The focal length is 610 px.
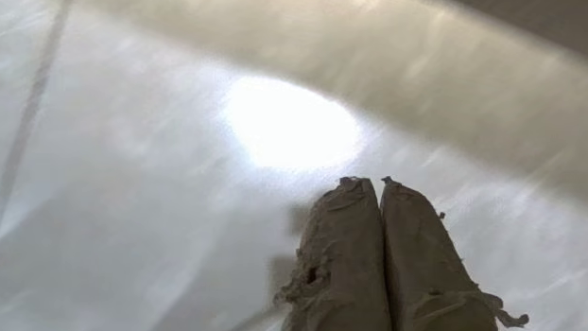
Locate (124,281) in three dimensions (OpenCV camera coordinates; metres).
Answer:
(-0.150, 0.103, 0.538)

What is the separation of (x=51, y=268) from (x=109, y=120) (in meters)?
0.140

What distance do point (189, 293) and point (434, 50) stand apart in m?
0.299

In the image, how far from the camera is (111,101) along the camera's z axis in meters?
0.533

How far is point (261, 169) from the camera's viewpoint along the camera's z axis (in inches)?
21.08

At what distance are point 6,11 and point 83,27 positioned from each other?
0.213ft

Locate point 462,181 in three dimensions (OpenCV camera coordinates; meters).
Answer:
(0.149, 0.014, 0.536)

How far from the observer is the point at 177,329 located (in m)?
0.535

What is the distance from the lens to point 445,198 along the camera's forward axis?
1.766ft

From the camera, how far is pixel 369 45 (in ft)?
1.719

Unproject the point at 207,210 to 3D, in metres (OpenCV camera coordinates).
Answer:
(-0.075, 0.040, 0.533)

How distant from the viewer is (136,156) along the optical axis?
535mm

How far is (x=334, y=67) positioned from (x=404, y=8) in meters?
0.076

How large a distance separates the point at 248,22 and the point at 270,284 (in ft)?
0.737

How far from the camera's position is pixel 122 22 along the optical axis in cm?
52.9

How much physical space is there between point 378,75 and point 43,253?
0.330 meters

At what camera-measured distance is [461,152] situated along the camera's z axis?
0.535 m

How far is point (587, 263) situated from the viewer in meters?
0.535
